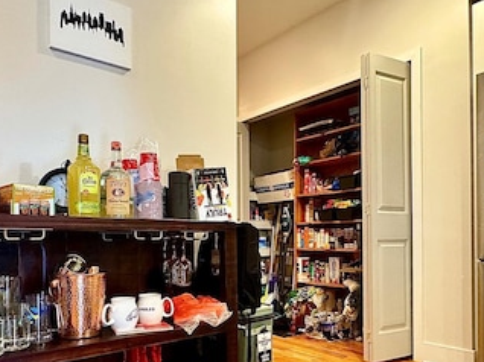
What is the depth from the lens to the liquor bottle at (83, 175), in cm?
135.3
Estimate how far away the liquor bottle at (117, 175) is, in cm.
141.0
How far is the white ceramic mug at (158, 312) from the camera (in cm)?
145.1
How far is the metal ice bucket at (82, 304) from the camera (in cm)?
130.3
